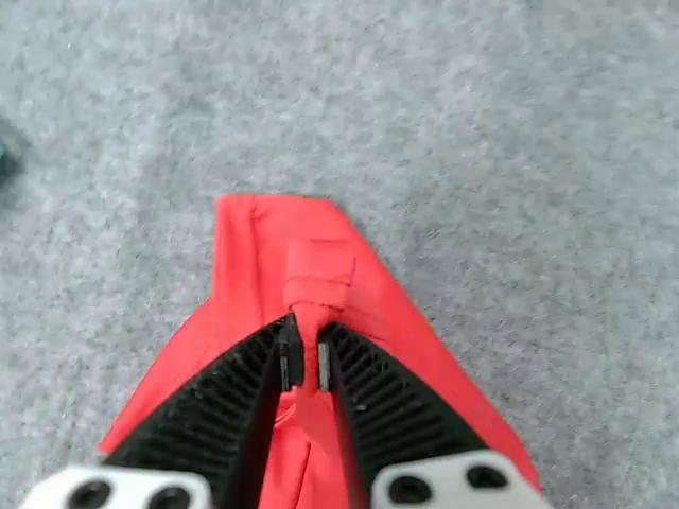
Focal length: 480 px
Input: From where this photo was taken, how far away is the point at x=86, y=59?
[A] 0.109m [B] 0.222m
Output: B
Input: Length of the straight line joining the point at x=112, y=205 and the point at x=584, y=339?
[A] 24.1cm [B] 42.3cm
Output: A
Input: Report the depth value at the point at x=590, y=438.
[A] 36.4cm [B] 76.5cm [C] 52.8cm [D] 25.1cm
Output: D
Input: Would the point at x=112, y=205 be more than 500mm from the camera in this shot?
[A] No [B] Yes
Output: A
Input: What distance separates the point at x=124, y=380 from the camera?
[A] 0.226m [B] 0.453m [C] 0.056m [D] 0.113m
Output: A
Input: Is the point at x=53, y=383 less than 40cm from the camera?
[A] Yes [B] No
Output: A
